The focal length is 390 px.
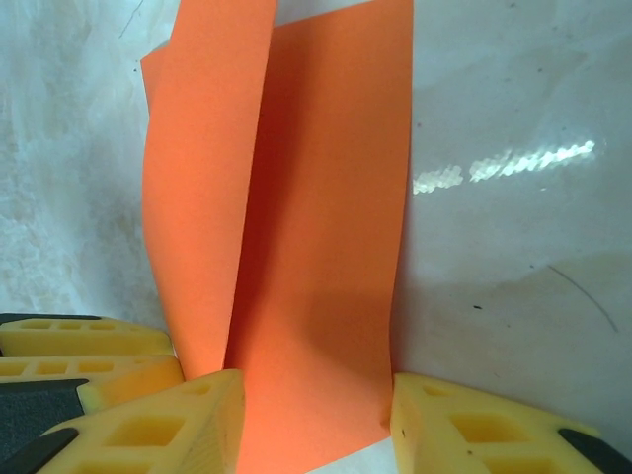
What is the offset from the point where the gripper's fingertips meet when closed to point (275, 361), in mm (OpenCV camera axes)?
(-13, -1, 19)

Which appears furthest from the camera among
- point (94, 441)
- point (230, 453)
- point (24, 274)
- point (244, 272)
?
point (24, 274)

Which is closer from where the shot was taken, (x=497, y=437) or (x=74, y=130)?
(x=497, y=437)

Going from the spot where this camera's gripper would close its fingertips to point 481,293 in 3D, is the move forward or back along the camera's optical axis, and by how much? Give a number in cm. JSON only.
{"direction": "back", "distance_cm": 1.9}

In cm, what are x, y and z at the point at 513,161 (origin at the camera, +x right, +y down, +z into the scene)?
(3.3, -1.3, 6.5)

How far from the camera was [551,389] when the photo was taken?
7.0 cm

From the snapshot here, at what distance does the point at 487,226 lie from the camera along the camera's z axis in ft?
0.231

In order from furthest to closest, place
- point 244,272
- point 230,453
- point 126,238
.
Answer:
1. point 126,238
2. point 244,272
3. point 230,453

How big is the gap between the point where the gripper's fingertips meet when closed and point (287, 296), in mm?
24

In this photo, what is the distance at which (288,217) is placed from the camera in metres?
0.097

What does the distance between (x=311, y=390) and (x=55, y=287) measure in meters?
0.232

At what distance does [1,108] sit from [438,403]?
0.298 m

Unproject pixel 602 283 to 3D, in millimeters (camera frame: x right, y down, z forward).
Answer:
(45, 7, 61)

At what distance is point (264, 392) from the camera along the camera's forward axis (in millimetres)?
118

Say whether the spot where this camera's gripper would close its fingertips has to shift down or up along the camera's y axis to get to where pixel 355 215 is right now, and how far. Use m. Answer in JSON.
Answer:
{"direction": "up", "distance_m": 0.041}

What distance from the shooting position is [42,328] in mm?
149

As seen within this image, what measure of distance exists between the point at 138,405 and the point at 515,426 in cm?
6.7

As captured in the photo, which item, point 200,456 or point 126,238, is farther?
point 126,238

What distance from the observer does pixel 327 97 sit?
0.084m

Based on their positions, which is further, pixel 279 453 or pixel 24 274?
pixel 24 274

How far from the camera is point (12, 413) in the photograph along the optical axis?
0.094m

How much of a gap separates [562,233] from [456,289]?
2.2cm

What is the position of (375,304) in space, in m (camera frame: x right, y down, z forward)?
(0.013, 0.014, 0.088)

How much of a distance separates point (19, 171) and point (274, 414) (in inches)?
9.49

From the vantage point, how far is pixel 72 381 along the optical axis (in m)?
0.111

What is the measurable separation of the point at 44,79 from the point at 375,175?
0.610ft

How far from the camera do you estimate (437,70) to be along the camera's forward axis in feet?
0.227
